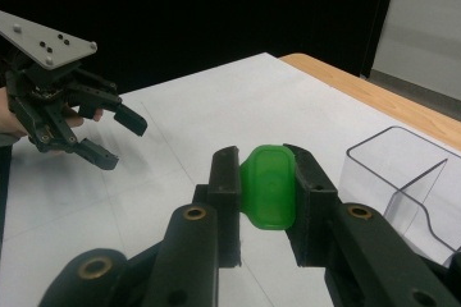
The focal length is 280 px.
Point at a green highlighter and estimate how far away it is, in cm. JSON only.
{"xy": [268, 175], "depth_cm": 8.9}
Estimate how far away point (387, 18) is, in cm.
157.1
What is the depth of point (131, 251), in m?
0.264
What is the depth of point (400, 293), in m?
0.047
